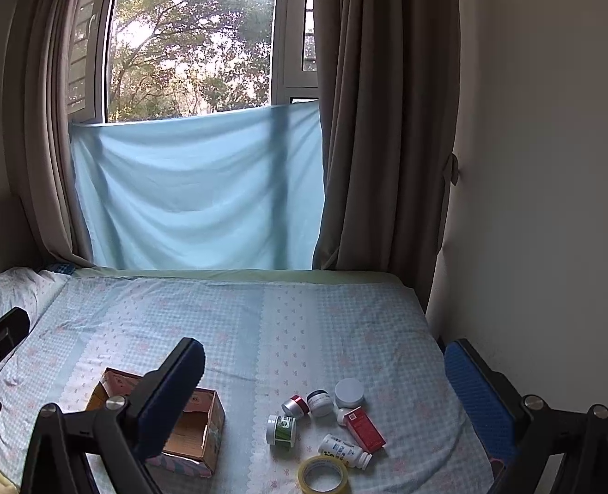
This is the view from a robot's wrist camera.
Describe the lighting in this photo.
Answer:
The room is fairly dim, with bright daylight coming in through the window at the back.
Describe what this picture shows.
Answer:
Black gripper fingers with blue pads reach over a pale patterned bedcover holding an open cardboard box, several small jars and bottles, a red box and a roll of tape, with a curtained window behind.
What's the distance from my viewpoint to the dark-banded white jar @ <320, 402>, in centimeters? Reply in plain English.
Answer:
I'd say 55.6 cm.
what is distance of the red carton @ <365, 428> to the camera
Report lengths in centimeters. Reply in plain English.
Answer:
Approximately 49.0 cm.
